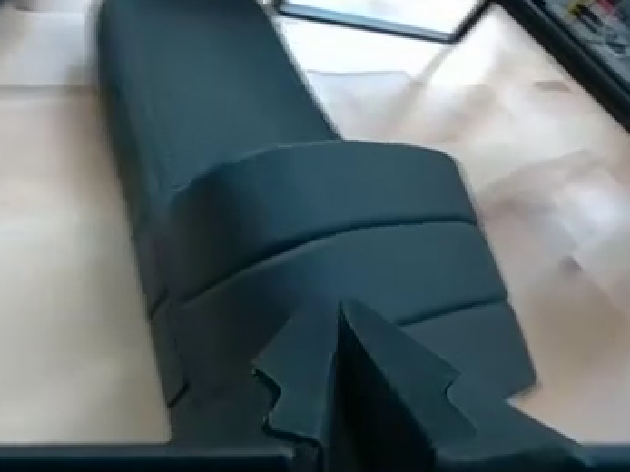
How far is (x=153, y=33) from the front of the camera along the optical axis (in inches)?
7.42

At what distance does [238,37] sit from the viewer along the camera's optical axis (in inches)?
8.25

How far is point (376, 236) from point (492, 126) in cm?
28.6

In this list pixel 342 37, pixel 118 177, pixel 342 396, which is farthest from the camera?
pixel 342 37

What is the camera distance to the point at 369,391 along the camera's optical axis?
81 millimetres

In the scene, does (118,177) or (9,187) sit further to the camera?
(118,177)

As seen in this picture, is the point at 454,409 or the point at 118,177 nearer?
the point at 454,409

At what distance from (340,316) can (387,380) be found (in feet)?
0.07

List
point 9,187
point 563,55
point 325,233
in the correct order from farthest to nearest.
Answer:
point 563,55, point 9,187, point 325,233

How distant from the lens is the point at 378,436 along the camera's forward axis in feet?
0.26

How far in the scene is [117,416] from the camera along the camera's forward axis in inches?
5.33

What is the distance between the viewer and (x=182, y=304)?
0.452 ft

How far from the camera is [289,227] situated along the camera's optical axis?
127 mm

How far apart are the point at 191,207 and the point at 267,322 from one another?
3.4 cm

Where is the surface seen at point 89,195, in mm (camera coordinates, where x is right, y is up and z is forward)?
(-67, 12, 171)

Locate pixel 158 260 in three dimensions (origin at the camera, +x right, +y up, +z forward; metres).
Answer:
(-0.040, -0.006, 0.149)

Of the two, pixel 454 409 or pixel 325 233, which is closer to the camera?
pixel 454 409

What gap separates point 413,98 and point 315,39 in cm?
6.8

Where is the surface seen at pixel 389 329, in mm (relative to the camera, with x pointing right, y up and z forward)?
(11, -14, 90)

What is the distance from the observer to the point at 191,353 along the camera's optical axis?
5.33 inches

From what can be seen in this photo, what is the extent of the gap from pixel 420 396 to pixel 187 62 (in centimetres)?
15.1

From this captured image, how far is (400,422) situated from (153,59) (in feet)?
0.49

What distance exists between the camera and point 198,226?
0.14 m
